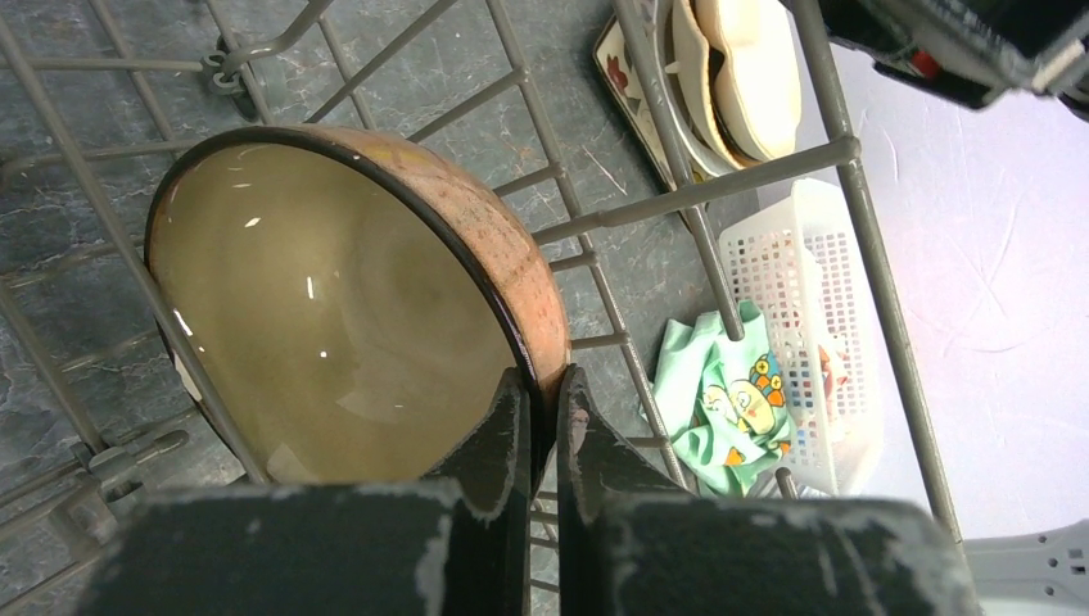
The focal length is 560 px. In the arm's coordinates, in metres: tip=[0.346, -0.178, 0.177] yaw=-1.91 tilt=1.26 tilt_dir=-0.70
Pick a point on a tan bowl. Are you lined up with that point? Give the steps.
Tan bowl: pixel (349, 268)
Going straight down, the gripper lands at: (396, 391)
Error right in the picture ≈ -0.022 m
Error up in the picture ≈ 0.040 m
Picture right, in the arm's axes = (cos(yaw), sin(yaw)) = (cos(-1.91), sin(-1.91)) = (-0.333, -0.943)
Picture up, in the arm's axes = (-sin(yaw), cos(yaw)) = (0.943, -0.333)
Move = error right * picture right + error up * picture up = -0.022 * (-0.333, -0.943) + 0.040 * (0.943, -0.333) = (0.045, 0.007) m
New position = tip + move = (0.346, -0.178) + (0.045, 0.007) = (0.391, -0.171) m
Distance to move = sqrt(0.045^2 + 0.007^2) = 0.046 m
Lined up (within 0.02 m)? 0.046 >= 0.02, so no
